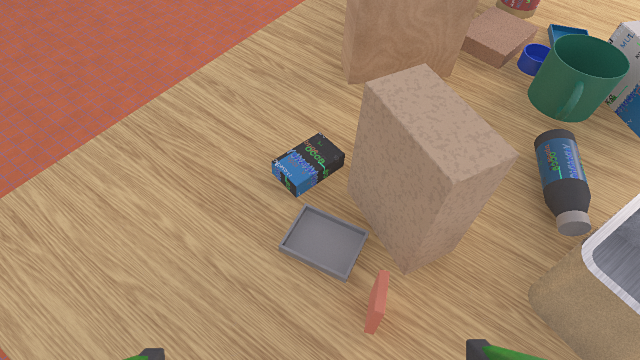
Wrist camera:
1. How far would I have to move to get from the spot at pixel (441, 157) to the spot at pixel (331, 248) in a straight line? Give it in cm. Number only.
17.0
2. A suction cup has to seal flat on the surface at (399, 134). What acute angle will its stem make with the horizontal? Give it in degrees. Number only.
0
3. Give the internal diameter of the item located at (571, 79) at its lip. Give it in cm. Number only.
9.0
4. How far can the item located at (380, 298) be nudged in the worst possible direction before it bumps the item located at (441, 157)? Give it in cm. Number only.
3.4
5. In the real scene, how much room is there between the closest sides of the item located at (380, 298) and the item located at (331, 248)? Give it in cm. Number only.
2.5
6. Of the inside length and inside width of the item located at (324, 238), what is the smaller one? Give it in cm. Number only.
5.3
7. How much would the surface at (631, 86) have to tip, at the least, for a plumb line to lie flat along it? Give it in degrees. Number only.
0
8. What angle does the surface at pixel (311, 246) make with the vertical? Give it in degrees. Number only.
90
